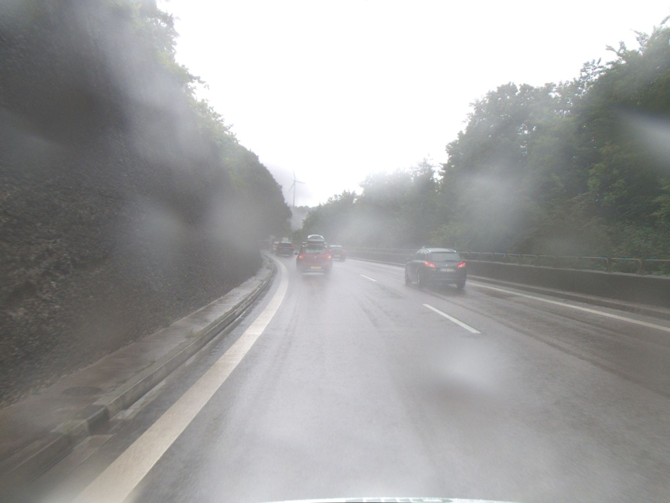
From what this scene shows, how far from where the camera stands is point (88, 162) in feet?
31.3

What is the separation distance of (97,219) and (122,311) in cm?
123

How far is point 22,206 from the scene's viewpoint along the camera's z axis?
6987 millimetres

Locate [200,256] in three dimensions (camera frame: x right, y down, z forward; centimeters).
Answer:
(-316, 10, 1610)

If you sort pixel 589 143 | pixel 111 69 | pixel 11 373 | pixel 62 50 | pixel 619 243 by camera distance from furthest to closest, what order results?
pixel 589 143 > pixel 619 243 > pixel 111 69 > pixel 62 50 > pixel 11 373

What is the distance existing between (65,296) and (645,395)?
6332mm

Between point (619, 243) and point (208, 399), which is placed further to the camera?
point (619, 243)

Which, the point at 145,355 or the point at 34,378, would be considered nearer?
the point at 34,378

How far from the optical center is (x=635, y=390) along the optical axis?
288 inches

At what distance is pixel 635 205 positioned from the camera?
143 feet

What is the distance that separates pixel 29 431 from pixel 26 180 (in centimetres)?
299

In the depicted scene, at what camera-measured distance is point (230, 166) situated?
3315 centimetres

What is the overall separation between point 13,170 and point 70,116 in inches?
92.7

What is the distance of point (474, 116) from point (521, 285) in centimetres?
4208

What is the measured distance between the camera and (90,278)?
825cm

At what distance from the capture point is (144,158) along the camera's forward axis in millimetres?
12623

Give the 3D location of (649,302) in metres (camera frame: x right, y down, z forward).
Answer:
(7.98, 1.24, 16.86)

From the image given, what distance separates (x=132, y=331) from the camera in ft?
30.8

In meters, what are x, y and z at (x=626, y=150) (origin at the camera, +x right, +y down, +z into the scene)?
(18.90, -6.24, 43.05)

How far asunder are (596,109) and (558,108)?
8.60 ft

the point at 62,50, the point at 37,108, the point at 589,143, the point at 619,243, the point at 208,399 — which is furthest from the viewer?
the point at 589,143

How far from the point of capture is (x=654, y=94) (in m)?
37.1

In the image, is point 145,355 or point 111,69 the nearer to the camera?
point 145,355
